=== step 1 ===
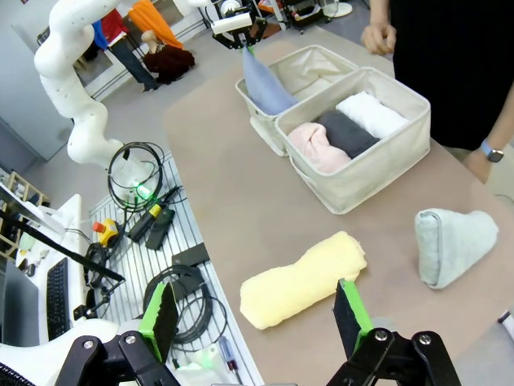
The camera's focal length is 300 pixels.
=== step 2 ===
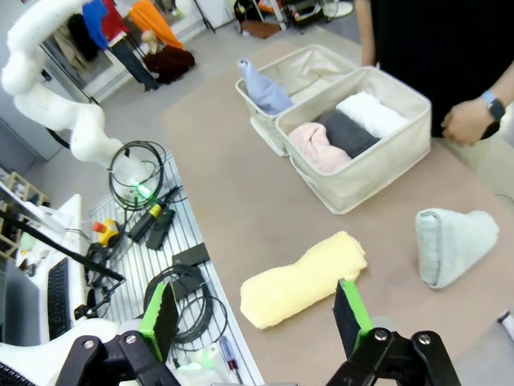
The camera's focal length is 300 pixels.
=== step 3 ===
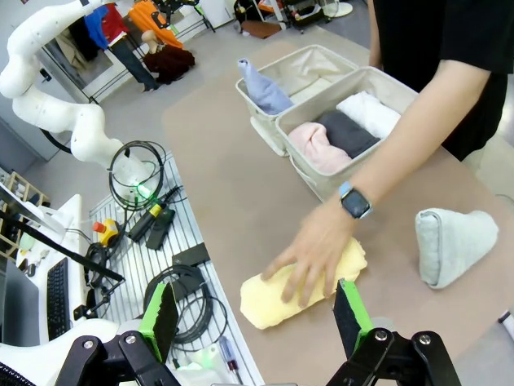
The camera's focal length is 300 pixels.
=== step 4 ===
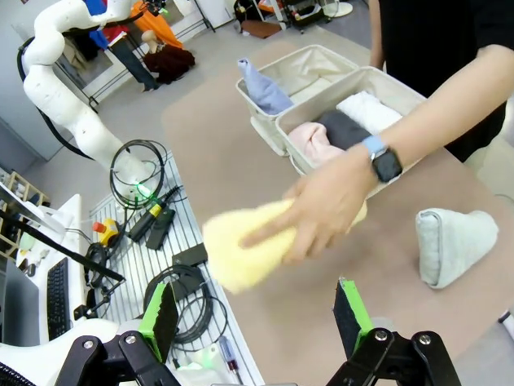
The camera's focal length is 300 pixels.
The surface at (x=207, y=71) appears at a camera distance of 10 feet.
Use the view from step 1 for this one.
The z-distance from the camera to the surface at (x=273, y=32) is 10 feet.
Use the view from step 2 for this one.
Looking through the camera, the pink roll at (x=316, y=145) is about 2 feet away.
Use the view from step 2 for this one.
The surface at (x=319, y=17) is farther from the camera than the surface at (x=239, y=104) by 6 feet.
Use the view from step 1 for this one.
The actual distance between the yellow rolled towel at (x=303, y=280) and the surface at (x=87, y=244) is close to 3 feet.
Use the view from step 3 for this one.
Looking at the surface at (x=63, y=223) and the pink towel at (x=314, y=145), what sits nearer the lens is the pink towel at (x=314, y=145).
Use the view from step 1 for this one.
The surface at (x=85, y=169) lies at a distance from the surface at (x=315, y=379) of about 11 feet.
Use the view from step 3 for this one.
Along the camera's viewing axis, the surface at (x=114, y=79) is 13 feet out.
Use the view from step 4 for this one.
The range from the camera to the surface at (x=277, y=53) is 3 feet.
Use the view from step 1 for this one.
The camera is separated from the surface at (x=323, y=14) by 9 feet.
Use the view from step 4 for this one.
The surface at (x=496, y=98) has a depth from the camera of 1 foot.
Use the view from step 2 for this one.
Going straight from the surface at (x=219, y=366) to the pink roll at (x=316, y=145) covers 2 feet.
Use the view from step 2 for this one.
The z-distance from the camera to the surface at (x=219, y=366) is 2 feet.
